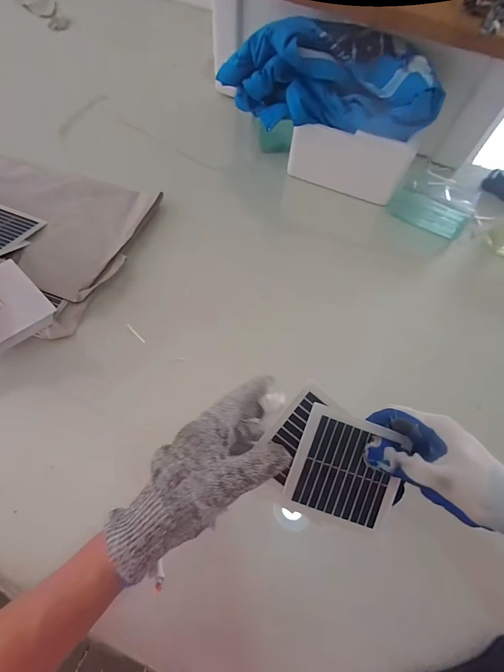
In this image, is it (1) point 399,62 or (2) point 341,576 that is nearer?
(2) point 341,576

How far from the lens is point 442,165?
0.621 metres

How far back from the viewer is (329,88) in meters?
0.485

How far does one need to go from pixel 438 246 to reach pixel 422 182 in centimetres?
11.4

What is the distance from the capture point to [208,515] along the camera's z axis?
8.42 inches

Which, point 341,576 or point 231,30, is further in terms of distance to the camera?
point 231,30

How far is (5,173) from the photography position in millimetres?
537

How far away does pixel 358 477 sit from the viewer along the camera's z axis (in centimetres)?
27.3

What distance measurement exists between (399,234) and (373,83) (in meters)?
0.238

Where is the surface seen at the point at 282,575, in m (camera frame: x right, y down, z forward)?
(0.043, 0.333, 0.433)

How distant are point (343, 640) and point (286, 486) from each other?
0.277 meters

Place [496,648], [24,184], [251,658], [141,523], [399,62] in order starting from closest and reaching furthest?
[141,523] → [496,648] → [251,658] → [399,62] → [24,184]

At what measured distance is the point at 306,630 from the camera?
1.301 ft

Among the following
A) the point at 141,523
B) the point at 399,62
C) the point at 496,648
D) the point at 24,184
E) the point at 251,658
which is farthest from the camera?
the point at 24,184

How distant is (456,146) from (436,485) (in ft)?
2.090

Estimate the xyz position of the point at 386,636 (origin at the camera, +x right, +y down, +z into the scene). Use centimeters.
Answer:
(15.6, 34.7, 35.9)

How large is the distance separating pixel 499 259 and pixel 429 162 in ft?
0.814

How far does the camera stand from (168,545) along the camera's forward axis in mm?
211

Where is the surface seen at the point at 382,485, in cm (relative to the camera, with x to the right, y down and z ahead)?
(11.5, 13.1, 27.3)

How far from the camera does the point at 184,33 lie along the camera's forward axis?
4.100 ft

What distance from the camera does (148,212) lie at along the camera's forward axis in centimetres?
50.2

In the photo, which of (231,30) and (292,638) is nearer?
(292,638)

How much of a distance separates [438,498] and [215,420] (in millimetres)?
179
